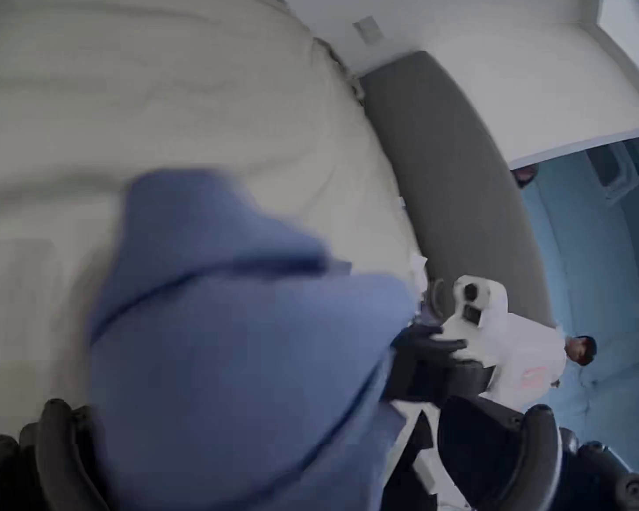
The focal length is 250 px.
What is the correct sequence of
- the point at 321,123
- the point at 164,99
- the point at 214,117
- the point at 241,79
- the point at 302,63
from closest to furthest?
the point at 164,99 < the point at 214,117 < the point at 241,79 < the point at 321,123 < the point at 302,63

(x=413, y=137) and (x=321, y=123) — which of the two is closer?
(x=321, y=123)

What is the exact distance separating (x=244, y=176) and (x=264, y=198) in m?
0.02

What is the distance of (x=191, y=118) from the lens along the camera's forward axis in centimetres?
13.1

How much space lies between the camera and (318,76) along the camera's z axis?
20.03 inches

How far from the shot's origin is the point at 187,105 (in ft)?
0.43

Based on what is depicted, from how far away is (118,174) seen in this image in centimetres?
8.2

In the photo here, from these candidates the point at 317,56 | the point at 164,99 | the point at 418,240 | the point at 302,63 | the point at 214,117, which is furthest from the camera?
the point at 418,240

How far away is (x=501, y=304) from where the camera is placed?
0.17 m

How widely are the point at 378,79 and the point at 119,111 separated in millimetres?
1476

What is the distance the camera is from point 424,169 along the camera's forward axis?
38.45 inches

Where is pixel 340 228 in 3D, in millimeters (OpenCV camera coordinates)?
(26, -33, 300)

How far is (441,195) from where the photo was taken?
92.6 centimetres

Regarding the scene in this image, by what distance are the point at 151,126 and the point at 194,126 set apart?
33 millimetres

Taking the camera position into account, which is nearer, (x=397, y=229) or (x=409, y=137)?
(x=397, y=229)

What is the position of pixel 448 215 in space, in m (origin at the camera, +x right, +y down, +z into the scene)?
(0.510, -0.166, 0.903)

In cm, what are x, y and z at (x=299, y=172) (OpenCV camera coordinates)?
(-2.0, -8.4, 24.2)

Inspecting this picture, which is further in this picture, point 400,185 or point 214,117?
point 400,185

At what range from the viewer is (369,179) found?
55.5 centimetres

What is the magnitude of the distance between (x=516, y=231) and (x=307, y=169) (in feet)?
2.94

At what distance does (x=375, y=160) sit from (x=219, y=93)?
67.0 cm

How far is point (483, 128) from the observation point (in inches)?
33.59

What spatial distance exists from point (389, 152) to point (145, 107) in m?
1.13
